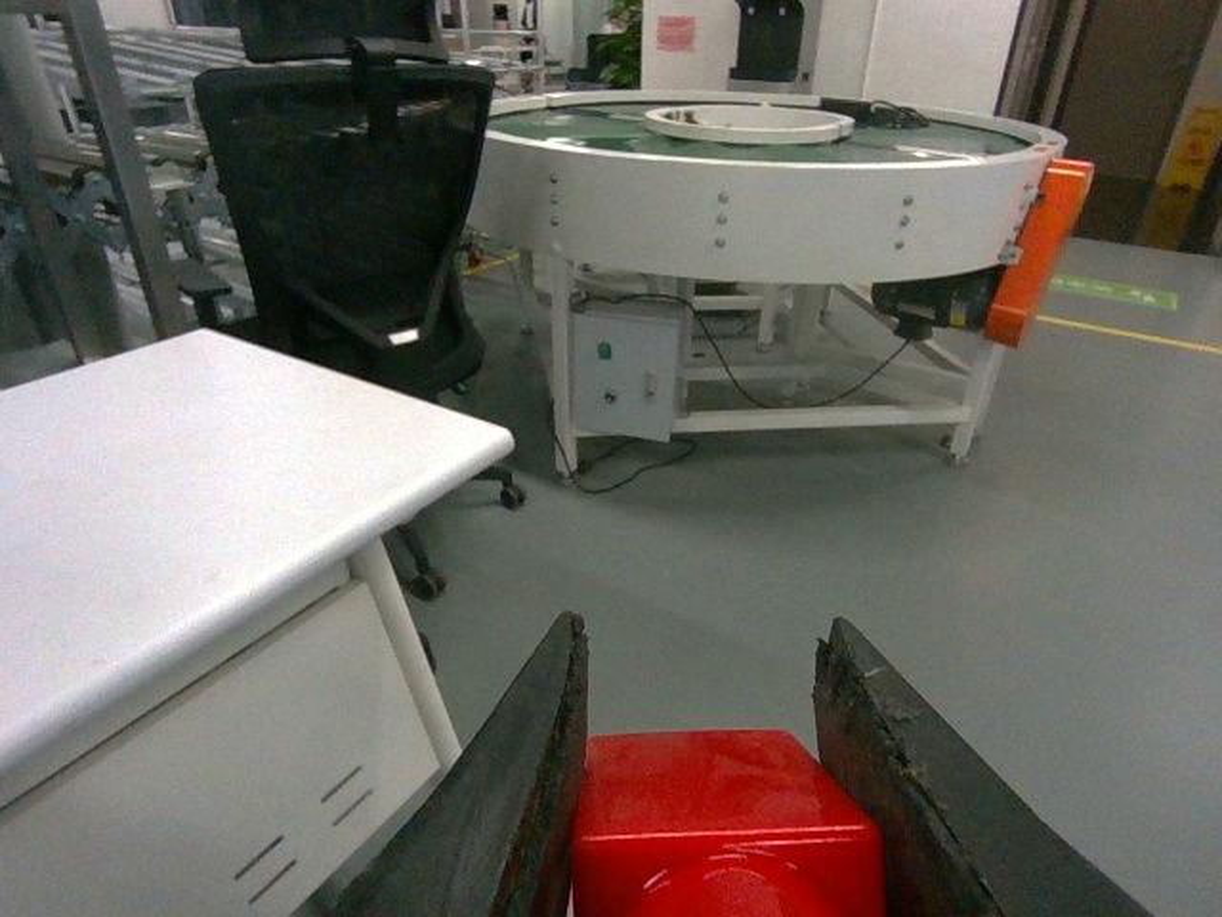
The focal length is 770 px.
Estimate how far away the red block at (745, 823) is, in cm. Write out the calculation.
Actual size ≈ 3.1 cm
Edge pixels: (577, 823), (873, 823)
Size in pixels = 873 - 577 = 296 px
Depth = focal length × actual size / size in pixels = 770 × 3.1 / 296 = 8.1 cm
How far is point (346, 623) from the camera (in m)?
0.652
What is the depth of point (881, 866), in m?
0.076
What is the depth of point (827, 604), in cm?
172.1
